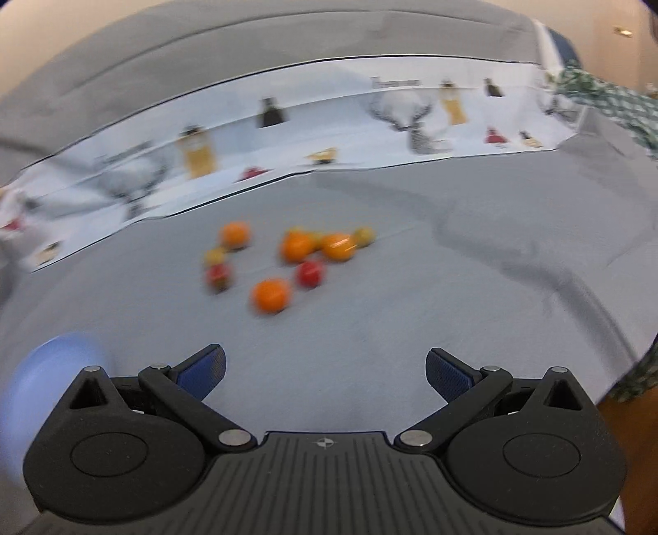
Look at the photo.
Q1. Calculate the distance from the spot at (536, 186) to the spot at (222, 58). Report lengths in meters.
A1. 0.651 m

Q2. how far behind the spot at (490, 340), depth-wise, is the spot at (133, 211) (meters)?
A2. 0.258 m

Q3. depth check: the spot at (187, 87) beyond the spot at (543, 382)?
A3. yes

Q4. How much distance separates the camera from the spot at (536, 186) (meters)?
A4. 0.467 m

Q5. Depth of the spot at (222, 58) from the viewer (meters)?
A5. 0.462 m

